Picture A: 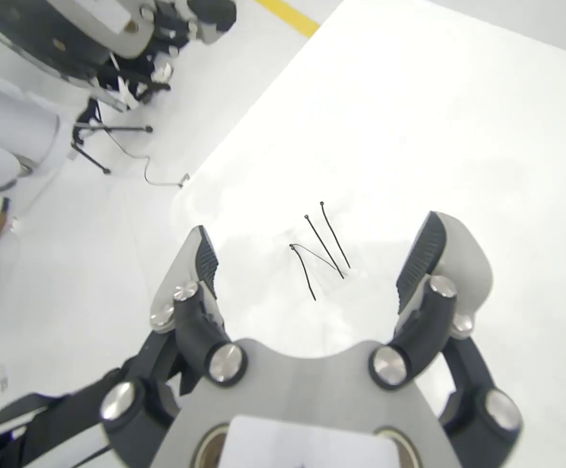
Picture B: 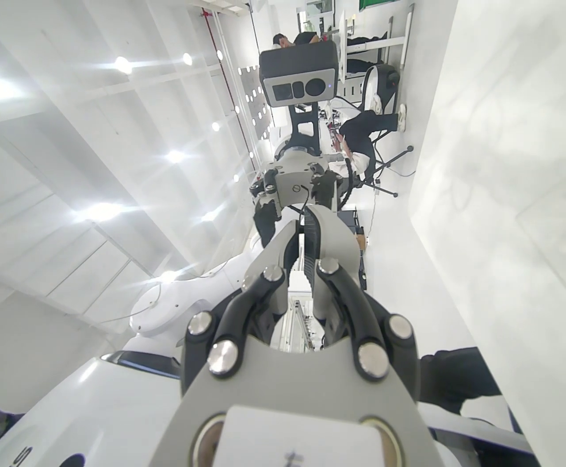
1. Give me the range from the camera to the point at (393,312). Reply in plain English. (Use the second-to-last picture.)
Roughly 245 millimetres from the viewpoint.
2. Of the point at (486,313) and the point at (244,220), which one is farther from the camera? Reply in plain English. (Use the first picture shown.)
The point at (244,220) is deeper.
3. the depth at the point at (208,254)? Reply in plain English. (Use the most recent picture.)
The depth is 4747 millimetres.
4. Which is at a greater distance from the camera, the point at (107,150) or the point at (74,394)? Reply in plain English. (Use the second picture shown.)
The point at (107,150) is further.
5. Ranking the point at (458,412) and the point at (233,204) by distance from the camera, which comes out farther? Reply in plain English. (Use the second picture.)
The point at (233,204) lies farther out.
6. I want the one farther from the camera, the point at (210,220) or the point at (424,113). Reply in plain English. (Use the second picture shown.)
The point at (210,220) is deeper.
